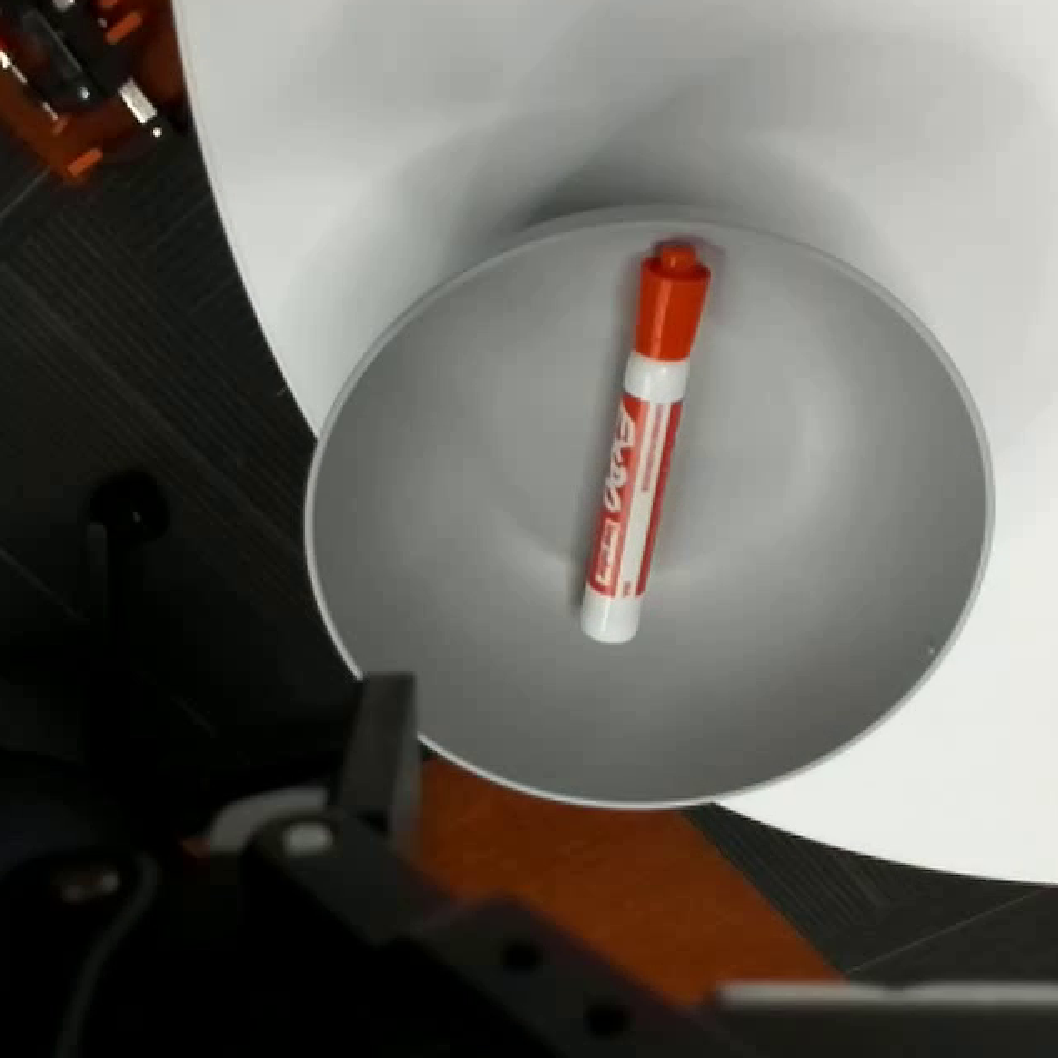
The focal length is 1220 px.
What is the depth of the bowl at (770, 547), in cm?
34.8
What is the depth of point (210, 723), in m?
1.38
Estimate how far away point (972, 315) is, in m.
0.34
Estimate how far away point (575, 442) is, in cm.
36.2
